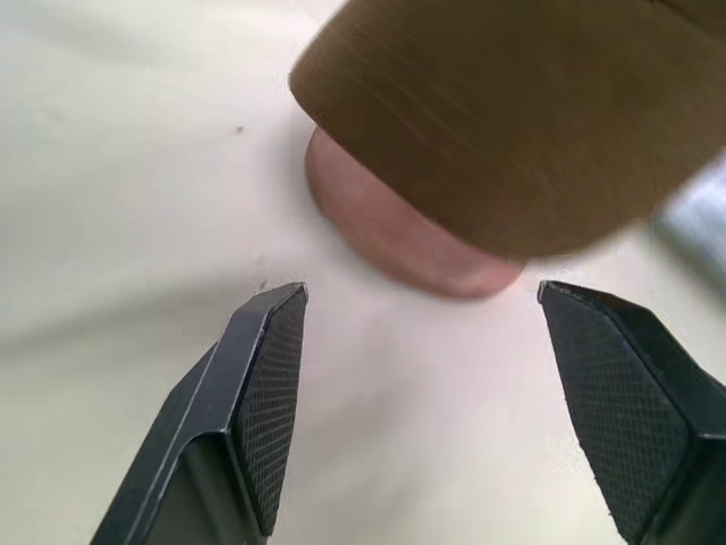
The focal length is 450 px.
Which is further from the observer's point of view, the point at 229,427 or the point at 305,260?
the point at 305,260

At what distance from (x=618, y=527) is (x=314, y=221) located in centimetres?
16.3

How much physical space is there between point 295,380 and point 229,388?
2.4 cm

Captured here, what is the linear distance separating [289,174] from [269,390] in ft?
0.541

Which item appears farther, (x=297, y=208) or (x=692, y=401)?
(x=297, y=208)

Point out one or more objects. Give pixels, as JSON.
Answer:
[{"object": "brim", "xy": [397, 244]}]

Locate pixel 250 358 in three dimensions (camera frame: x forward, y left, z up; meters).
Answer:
(0.066, 0.016, -0.013)

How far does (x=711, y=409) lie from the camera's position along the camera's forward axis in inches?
2.22

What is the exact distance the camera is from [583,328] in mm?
81

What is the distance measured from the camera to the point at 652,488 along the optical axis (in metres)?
0.062

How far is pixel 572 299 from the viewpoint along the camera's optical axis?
0.281ft

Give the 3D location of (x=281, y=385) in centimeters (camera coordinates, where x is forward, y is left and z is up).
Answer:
(7.5, 1.3, -1.9)

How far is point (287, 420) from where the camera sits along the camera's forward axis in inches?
3.09

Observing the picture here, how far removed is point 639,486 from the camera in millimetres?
65

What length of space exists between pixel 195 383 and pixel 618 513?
0.069 meters

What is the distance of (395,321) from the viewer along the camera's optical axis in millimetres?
187

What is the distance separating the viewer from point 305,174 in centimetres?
22.3
